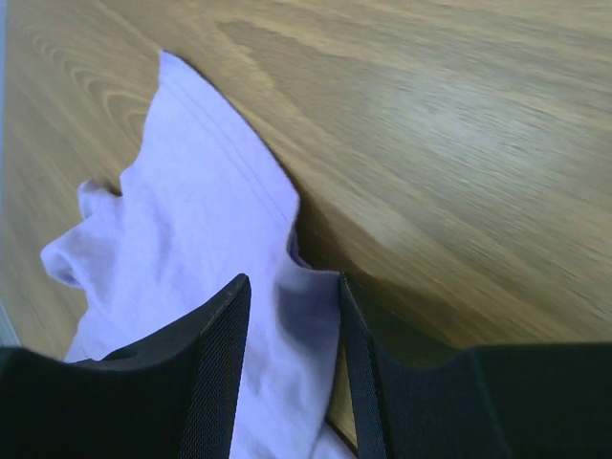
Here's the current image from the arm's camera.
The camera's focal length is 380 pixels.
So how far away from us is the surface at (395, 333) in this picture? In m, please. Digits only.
0.086

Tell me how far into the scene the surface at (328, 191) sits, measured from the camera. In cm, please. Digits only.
15.3

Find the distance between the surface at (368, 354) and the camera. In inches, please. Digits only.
3.2

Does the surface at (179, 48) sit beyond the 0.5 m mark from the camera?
no

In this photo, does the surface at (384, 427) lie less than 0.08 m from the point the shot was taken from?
yes

